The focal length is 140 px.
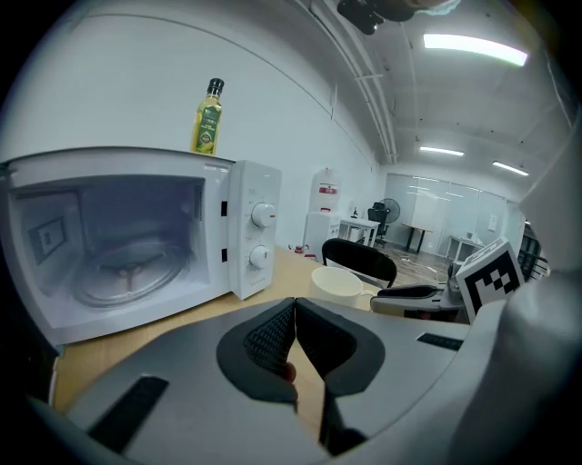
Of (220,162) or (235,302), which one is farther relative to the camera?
(235,302)

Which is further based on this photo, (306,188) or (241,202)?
(306,188)

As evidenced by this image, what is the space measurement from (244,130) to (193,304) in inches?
39.89

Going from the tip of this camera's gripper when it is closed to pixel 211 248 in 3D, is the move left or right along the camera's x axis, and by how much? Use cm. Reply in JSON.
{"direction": "left", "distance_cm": 13.5}

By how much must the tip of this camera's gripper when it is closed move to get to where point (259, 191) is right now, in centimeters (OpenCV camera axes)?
(-5.9, -11.6, 9.6)

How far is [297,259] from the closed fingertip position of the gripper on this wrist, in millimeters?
364

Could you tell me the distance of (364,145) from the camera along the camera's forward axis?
2539 millimetres

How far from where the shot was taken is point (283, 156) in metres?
1.081

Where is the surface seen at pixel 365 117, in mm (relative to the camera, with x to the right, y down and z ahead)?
(1627, -2545, 2324)

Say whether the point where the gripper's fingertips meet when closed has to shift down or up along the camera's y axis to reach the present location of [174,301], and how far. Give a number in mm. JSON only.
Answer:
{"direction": "down", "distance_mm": 53}

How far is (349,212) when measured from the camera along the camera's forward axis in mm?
2585

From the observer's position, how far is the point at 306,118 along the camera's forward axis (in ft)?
3.821

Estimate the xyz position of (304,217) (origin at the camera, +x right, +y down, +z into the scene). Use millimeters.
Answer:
(132, -152, 1496)

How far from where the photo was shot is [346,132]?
1.823 metres

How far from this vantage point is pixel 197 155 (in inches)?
5.72

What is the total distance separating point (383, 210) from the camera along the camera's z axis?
3198 millimetres

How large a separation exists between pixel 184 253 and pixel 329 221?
1265 mm

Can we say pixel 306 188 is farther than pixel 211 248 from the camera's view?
Yes

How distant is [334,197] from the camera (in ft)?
4.637

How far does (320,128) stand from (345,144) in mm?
746

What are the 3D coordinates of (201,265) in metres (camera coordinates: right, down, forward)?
(-0.164, 0.062, 0.218)

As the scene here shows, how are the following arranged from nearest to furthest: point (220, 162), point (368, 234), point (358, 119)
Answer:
point (220, 162), point (368, 234), point (358, 119)

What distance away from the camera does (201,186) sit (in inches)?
6.89

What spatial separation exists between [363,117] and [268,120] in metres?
2.701

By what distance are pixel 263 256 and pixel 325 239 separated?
1.250m

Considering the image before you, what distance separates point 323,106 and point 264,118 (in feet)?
3.230

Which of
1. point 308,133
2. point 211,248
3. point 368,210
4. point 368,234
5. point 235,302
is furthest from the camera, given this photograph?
point 368,210
